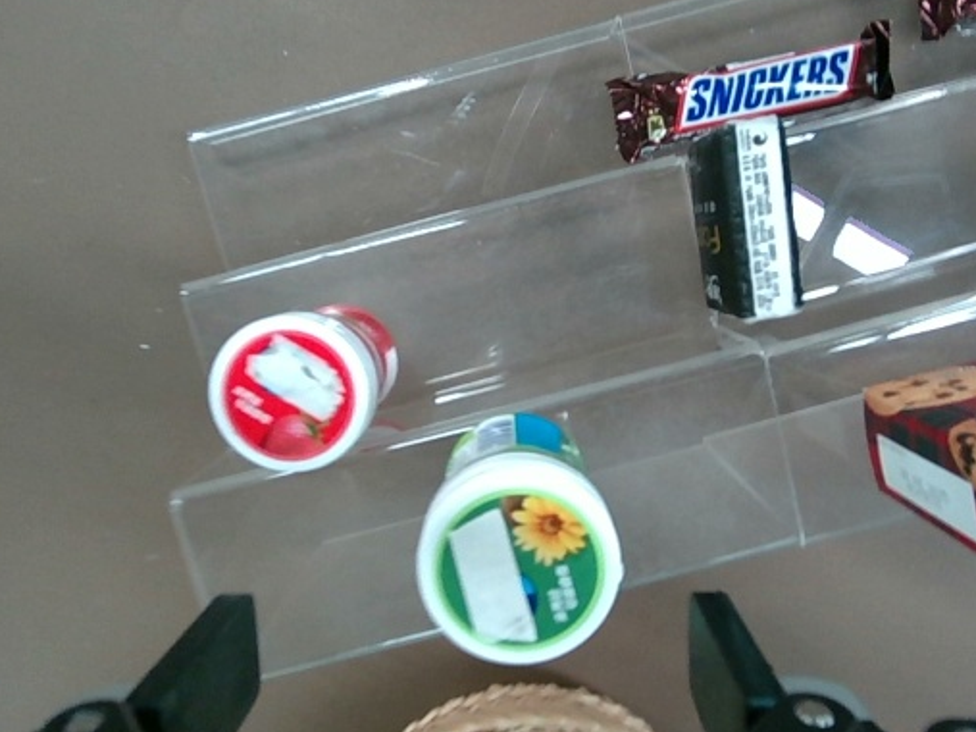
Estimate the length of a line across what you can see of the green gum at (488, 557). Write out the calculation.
Physical span ≈ 5.4 cm
Edge pixels: (421, 593), (601, 498)
Span in pixels = sqrt((601 - 421)^2 + (593 - 498)^2) = 204 px
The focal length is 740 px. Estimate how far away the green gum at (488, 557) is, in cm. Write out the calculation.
Distance = focal length * physical span / span in pixels = 740 * 5.4 / 204 = 19.6 cm
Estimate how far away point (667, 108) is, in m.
0.369
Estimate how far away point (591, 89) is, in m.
0.409
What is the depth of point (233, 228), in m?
0.414
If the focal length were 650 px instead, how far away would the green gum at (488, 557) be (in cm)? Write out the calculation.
Distance = focal length * physical span / span in pixels = 650 * 5.4 / 204 = 17.2 cm
